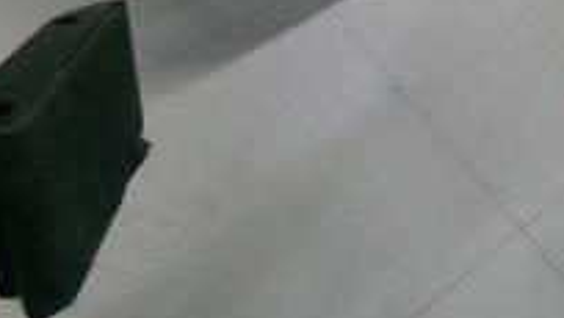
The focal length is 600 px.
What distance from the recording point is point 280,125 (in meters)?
0.164

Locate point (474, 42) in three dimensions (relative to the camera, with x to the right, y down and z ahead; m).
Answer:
(0.058, -0.035, 0.173)

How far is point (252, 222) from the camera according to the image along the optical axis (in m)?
0.154

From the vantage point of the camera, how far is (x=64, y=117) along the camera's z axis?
0.080m

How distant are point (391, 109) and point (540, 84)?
0.045 meters

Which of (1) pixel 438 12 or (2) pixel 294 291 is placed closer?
(2) pixel 294 291

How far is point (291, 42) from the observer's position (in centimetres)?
17.4

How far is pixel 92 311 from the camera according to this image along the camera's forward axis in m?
0.147

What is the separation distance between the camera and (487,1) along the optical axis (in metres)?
0.179

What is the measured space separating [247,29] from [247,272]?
0.231 feet

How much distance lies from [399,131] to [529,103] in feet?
0.129

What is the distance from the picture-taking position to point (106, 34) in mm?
92

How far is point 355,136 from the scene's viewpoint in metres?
0.163

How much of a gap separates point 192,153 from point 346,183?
1.63 inches

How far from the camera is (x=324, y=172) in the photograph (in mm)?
159

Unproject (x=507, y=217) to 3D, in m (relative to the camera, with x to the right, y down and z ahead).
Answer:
(0.059, 0.015, 0.154)

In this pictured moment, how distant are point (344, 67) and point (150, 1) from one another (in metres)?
0.061

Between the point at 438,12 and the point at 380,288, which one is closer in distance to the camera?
the point at 380,288

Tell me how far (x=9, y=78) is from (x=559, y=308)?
5.14 inches

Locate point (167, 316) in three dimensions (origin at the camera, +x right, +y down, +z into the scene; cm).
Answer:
(-2.6, 3.6, 14.6)
